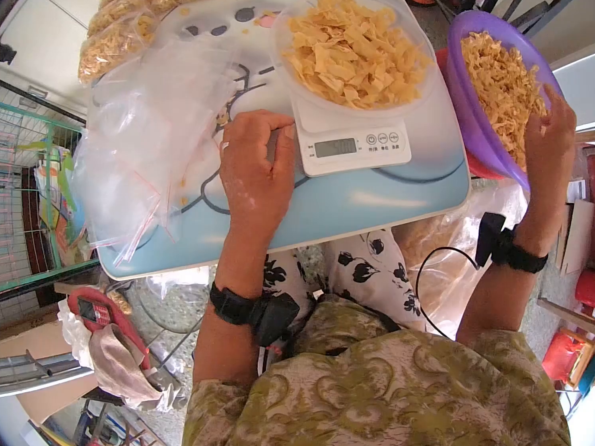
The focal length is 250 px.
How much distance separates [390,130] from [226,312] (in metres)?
0.284

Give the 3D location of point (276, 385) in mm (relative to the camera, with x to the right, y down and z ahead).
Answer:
(-24, 171, 217)

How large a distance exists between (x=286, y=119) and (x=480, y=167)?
0.384m

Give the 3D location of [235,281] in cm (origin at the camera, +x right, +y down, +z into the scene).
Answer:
(-6.6, 6.2, 24.9)

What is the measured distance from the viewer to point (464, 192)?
296mm

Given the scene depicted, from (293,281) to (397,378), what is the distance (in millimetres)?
221

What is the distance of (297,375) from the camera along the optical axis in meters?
0.230

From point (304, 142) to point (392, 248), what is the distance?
8.82 inches

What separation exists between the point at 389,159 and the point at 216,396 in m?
0.349

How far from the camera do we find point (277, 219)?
24.1 cm

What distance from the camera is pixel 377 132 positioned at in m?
0.266

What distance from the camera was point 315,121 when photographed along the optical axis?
0.781 feet

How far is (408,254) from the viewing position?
476 mm

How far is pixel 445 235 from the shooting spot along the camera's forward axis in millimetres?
453

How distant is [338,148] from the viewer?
0.880 feet

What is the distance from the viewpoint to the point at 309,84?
190 millimetres

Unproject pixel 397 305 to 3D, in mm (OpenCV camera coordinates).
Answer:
(161, 134, 358)
